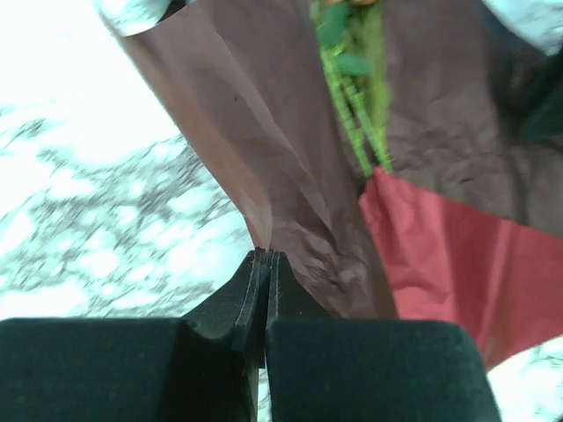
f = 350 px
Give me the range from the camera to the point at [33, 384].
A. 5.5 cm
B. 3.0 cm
B
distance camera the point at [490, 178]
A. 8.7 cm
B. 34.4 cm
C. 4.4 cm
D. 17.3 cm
B
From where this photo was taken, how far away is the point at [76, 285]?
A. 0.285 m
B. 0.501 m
A
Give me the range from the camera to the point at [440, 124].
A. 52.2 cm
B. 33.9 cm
B
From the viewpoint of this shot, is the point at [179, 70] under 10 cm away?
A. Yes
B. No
B
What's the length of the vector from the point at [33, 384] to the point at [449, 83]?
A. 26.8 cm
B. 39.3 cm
B
